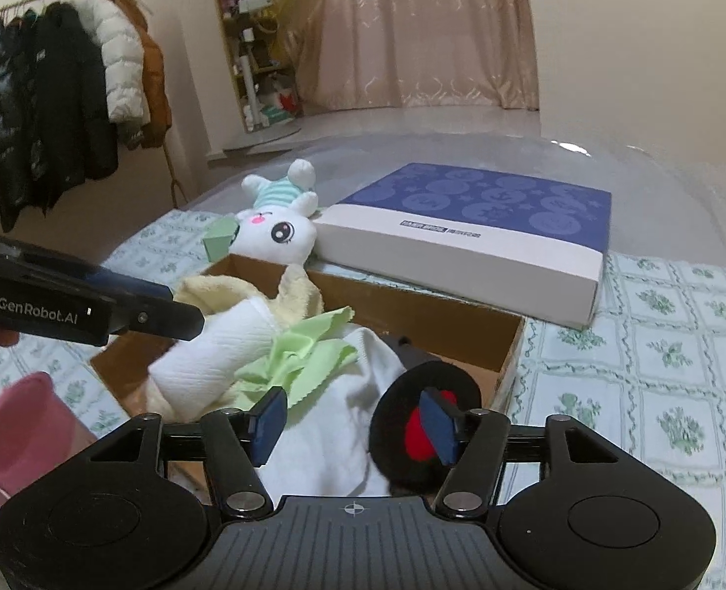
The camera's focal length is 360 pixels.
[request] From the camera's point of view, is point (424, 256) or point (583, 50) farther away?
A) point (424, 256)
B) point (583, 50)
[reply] B
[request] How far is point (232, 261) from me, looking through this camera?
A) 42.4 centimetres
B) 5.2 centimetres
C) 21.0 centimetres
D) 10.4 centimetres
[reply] A
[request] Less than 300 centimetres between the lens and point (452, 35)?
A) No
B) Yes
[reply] B
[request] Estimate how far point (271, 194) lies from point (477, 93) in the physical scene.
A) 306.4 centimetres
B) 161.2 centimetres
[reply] B
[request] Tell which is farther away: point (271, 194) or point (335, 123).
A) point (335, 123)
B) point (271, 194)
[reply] A
